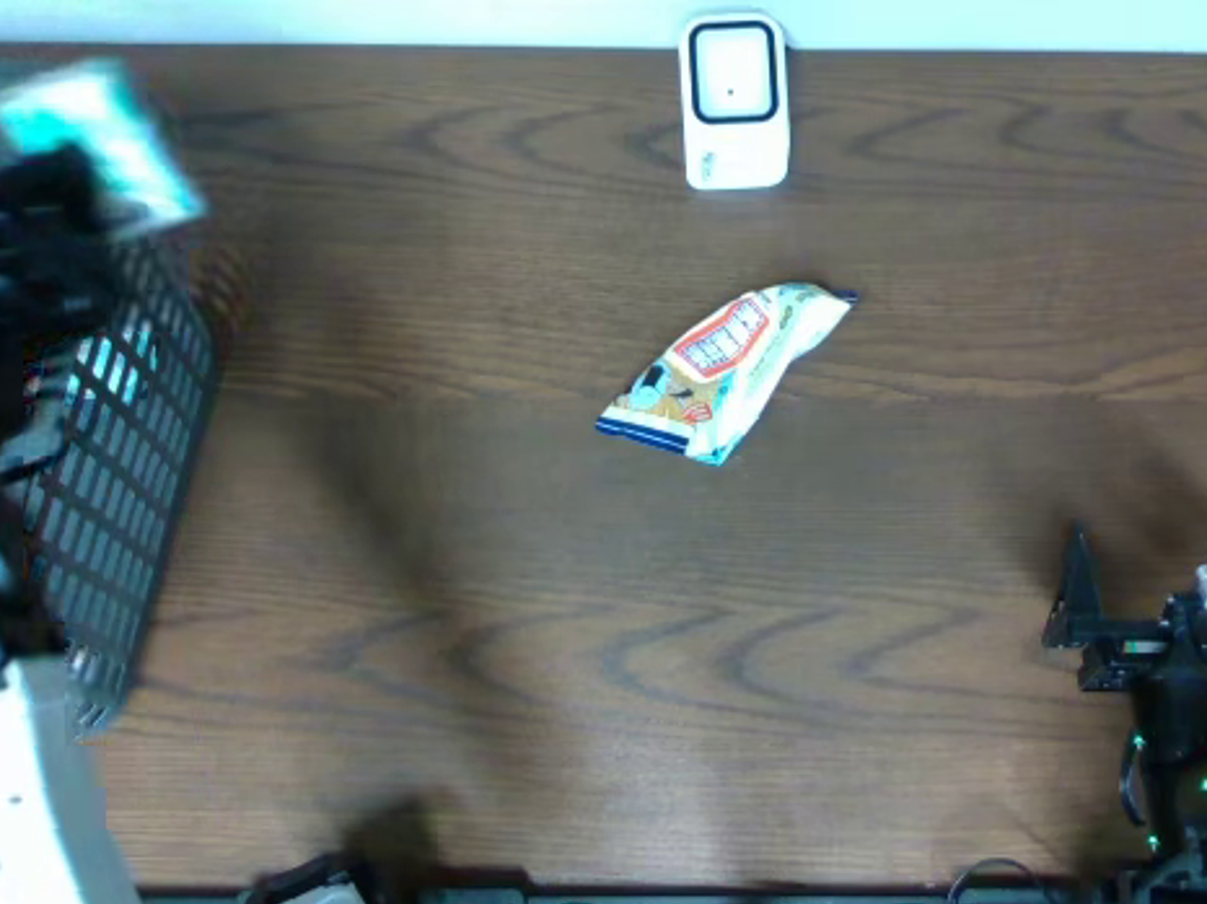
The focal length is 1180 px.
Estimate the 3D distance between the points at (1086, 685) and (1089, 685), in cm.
0.2
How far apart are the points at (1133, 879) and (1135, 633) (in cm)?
13.8
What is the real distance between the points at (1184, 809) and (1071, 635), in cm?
11.8
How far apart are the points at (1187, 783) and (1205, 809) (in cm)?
2.2
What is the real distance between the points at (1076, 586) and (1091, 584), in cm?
1.0
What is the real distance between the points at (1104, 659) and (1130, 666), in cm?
1.7
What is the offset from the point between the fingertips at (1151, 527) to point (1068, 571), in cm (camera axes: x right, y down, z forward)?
-5.4, 2.8, -0.3
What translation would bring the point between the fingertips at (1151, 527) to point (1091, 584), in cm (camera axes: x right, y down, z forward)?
-5.3, 3.2, -4.2
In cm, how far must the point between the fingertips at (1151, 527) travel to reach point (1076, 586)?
8.3
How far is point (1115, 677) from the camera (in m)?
0.718
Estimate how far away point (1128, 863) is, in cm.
70.9
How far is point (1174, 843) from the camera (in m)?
0.660
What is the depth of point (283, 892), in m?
0.689
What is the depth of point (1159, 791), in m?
0.677
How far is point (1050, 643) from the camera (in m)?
0.746
